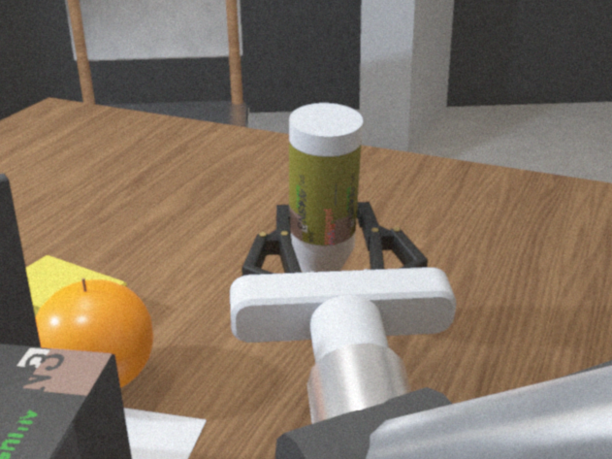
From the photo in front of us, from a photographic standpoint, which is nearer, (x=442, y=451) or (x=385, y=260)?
(x=442, y=451)

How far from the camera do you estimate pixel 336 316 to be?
46.1cm

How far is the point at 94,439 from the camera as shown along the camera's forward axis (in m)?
0.265

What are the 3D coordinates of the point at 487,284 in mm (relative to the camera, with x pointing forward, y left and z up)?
(696, -158, -48)

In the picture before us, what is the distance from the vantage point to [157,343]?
0.630 metres

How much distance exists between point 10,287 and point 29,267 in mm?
241

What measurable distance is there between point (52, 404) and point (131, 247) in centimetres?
51.6

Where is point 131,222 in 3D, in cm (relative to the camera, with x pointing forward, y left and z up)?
(80.7, 17.6, 0.7)

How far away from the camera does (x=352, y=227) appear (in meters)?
0.584

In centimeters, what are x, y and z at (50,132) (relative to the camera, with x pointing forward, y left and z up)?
(102.7, 32.7, 12.4)

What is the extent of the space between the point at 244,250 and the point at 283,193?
12.6 cm

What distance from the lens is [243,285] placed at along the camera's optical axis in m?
0.488

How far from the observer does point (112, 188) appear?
878 mm

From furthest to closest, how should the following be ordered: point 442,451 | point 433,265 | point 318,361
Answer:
point 433,265
point 318,361
point 442,451

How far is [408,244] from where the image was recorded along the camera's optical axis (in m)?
0.543

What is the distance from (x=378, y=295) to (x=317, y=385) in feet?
0.269

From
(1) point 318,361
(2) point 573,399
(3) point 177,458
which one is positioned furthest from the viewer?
(3) point 177,458

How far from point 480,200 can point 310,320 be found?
407 mm

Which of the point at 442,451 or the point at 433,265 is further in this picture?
the point at 433,265

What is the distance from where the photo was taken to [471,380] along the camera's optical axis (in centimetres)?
58.3

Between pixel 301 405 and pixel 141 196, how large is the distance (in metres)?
0.378

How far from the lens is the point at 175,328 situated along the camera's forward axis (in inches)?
25.46
